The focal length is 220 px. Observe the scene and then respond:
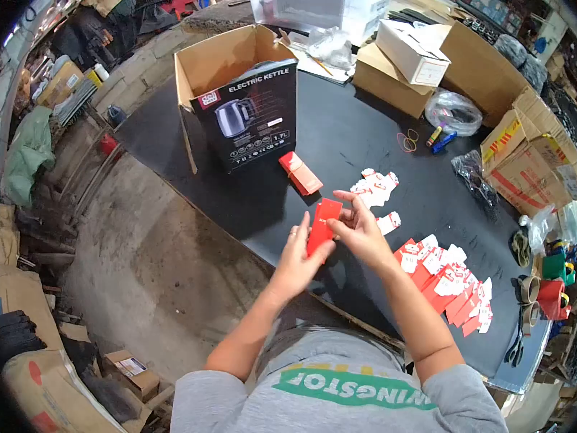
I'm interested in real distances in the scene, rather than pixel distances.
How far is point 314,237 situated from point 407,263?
0.206 m

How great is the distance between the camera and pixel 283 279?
1.031 feet

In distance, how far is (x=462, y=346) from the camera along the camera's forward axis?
0.338 m

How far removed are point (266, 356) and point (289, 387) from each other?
21.9 cm

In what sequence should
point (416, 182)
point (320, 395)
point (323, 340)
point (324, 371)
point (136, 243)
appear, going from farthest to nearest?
1. point (136, 243)
2. point (416, 182)
3. point (323, 340)
4. point (324, 371)
5. point (320, 395)

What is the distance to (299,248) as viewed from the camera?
339mm

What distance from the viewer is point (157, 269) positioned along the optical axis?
3.877 feet

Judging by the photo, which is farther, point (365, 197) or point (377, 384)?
point (365, 197)

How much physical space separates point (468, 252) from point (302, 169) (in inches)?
17.74

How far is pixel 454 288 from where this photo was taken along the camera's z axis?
0.363 m

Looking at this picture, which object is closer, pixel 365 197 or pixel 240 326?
pixel 240 326

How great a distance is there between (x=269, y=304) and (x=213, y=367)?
0.172 metres

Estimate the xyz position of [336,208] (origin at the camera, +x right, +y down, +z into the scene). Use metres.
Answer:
(0.080, -0.012, 0.361)

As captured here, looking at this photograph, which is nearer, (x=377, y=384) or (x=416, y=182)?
(x=377, y=384)

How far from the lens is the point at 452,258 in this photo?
0.383m

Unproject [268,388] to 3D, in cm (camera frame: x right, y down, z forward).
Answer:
(-2.7, 20.7, 20.7)

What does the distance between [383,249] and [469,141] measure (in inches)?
23.11

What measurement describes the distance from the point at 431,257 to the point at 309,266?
274 millimetres

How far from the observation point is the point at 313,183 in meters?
0.446

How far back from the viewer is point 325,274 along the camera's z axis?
41.8 centimetres

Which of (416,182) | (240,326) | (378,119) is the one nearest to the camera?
(240,326)

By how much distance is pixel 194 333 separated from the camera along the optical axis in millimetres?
1043

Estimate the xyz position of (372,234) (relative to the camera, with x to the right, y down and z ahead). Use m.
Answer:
(0.125, 0.027, 0.312)
